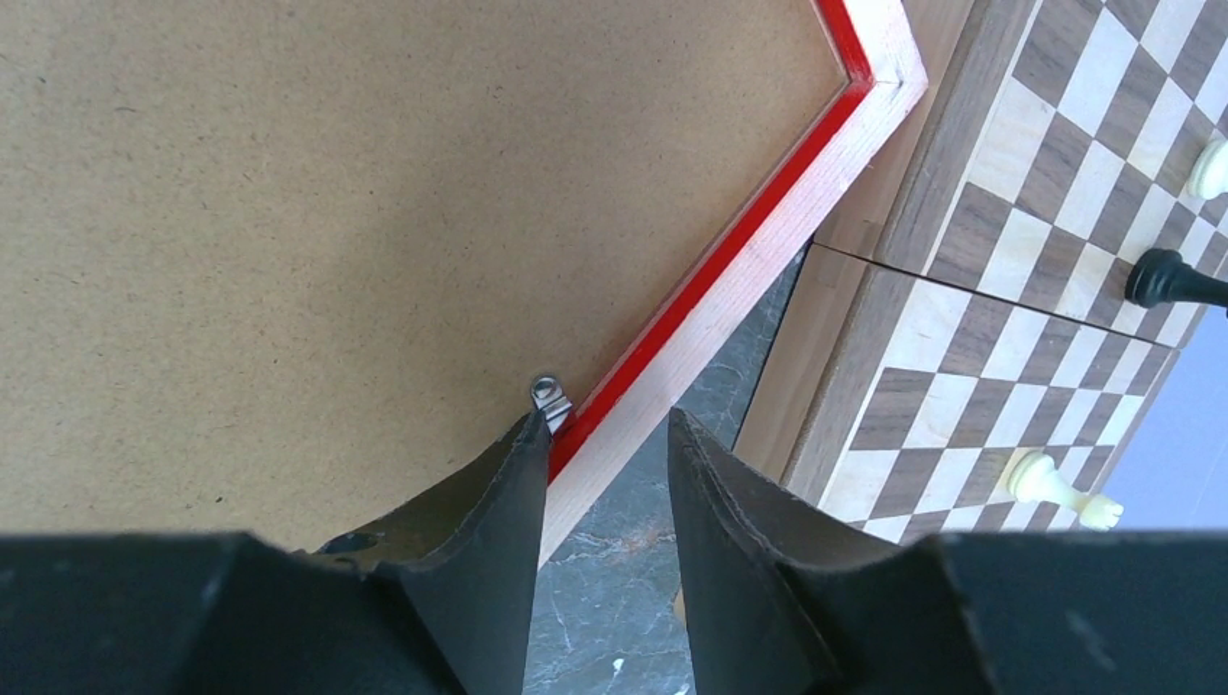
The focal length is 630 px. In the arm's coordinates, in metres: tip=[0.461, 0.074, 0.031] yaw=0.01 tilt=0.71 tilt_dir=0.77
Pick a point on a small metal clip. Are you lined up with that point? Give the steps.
Small metal clip: at (548, 394)
Where the gripper would land if lowered straight down: (598, 414)
Gap right in the image ≈ -0.009 m
Gap up in the image ≈ 0.005 m
Image right, in the arm's axes = (cos(yaw), sin(yaw)) = (cos(0.01), sin(0.01)) = (1.000, 0.010)
Image up, in the arm's axes = (-sin(yaw), cos(yaw)) = (-0.010, 1.000)
Move = gap right × image right + gap up × image up = -0.009 × (1.000, 0.010) + 0.005 × (-0.010, 1.000) = (-0.009, 0.005) m
New position = tip + move = (0.461, 0.074) + (-0.009, 0.005) = (0.452, 0.079) m
Length of the move = √((-0.009)² + 0.005²) = 0.010 m
Lined up (within 0.02 m)? 0.010 < 0.02, so yes
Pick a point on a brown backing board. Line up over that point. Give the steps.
Brown backing board: at (364, 209)
Where the gripper would land if lowered straight down: (598, 414)
Gap right in the image ≈ -0.044 m
Gap up in the image ≈ 0.053 m
Image right, in the arm's axes = (cos(yaw), sin(yaw)) = (cos(0.01), sin(0.01)) = (1.000, 0.010)
Image up, in the arm's axes = (-sin(yaw), cos(yaw)) = (-0.010, 1.000)
Move = gap right × image right + gap up × image up = -0.044 × (1.000, 0.010) + 0.053 × (-0.010, 1.000) = (-0.045, 0.053) m
New position = tip + move = (0.461, 0.074) + (-0.045, 0.053) = (0.416, 0.127) m
Length of the move = √((-0.045)² + 0.053²) = 0.070 m
Lined up to begin with (within 0.02 m)? 0.070 ≥ 0.02, so no
